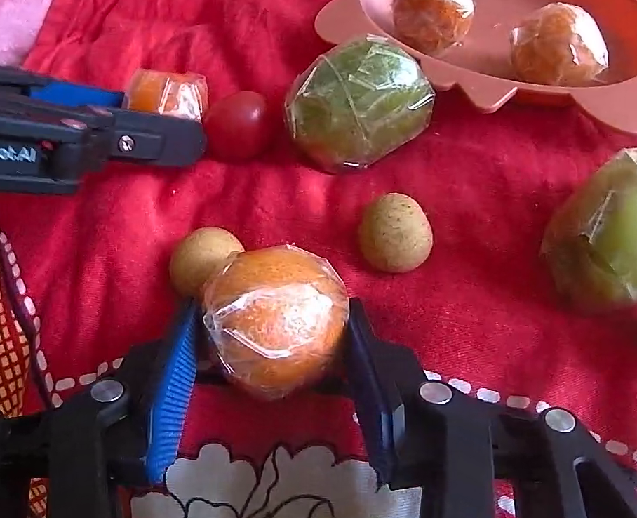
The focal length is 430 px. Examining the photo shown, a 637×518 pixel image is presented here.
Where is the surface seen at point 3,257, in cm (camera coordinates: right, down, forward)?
(-13.2, 0.3, 14.8)

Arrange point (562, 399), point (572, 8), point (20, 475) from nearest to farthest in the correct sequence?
point (20, 475), point (562, 399), point (572, 8)

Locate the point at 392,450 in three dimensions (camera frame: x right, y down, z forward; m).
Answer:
(0.014, 0.036, 0.073)

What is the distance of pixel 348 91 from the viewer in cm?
13.5

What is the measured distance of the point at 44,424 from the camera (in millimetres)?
69

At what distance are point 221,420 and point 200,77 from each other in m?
0.14

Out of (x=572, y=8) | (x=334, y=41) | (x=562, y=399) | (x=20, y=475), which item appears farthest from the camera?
(x=334, y=41)

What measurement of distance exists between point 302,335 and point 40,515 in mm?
106

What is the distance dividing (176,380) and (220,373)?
0.03 metres

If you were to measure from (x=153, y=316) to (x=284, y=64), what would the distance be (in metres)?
0.13

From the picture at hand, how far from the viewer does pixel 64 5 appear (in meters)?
0.27

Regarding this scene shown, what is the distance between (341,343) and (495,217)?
6.6cm

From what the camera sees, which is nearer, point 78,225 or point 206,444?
point 206,444

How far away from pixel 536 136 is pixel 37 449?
0.570ft

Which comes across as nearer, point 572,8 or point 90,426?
point 90,426

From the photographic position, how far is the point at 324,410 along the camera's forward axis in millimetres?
111

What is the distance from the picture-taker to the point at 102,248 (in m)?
0.14

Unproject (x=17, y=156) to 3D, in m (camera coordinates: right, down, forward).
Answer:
(-0.074, -0.024, 0.085)

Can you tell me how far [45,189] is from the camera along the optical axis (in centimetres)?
9.5

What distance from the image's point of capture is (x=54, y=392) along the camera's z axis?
0.12m

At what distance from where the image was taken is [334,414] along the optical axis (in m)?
0.11

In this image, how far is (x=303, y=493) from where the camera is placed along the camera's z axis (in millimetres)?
99

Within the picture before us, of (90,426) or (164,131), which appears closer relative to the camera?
(90,426)
